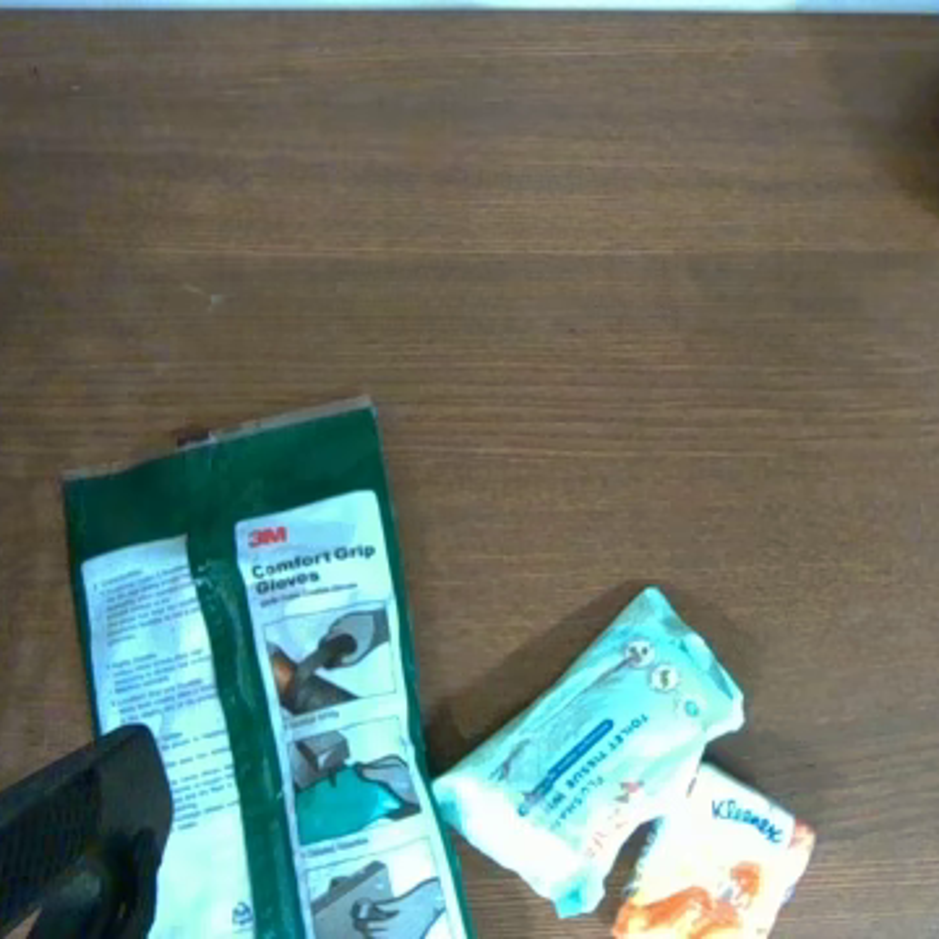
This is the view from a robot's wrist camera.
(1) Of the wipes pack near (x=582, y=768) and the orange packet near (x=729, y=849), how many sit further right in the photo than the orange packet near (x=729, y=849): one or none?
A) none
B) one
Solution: A
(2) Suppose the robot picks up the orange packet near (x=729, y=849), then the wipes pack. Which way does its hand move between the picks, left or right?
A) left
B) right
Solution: A
